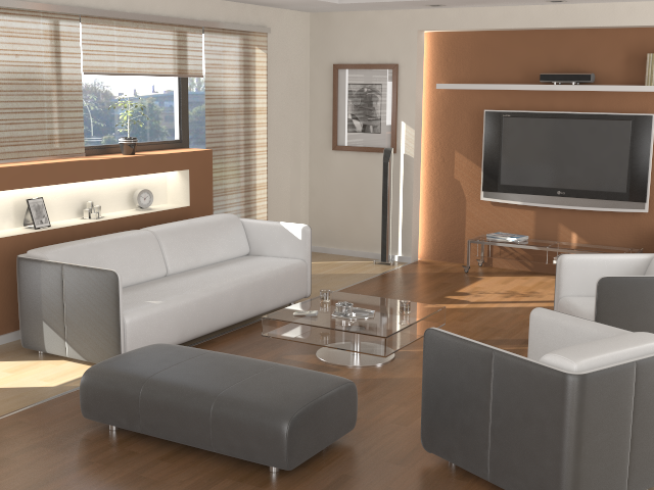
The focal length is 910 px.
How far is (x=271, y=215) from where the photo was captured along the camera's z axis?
30.0ft

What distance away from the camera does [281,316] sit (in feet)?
19.1

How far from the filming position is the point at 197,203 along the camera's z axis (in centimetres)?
795

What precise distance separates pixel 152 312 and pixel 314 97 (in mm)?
4376

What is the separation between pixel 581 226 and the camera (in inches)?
336

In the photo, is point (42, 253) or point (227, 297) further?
point (227, 297)

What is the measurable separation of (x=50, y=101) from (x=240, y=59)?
7.70 feet

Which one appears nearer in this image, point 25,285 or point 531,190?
point 25,285

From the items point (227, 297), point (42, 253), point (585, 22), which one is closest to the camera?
point (42, 253)

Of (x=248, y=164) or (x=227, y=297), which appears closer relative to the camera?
(x=227, y=297)

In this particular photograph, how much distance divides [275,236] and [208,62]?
5.76 feet

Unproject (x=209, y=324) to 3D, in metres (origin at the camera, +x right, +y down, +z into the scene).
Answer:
(-0.81, 0.55, 6.27)

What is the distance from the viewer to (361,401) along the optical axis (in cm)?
515

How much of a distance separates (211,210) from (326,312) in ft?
8.28

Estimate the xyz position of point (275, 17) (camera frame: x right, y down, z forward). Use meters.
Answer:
(-0.50, -2.22, 8.88)

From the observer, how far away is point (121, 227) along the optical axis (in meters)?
7.15

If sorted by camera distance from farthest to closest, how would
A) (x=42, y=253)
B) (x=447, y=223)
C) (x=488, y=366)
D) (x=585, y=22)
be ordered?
(x=447, y=223) → (x=585, y=22) → (x=42, y=253) → (x=488, y=366)

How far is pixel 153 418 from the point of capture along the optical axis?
4.40m

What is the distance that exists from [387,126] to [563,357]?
5731 millimetres

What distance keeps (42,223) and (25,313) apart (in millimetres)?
903

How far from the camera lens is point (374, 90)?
9.15 m

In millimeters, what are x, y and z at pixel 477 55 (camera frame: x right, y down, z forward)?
(1468, -1846, 8823)

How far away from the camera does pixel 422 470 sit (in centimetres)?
423
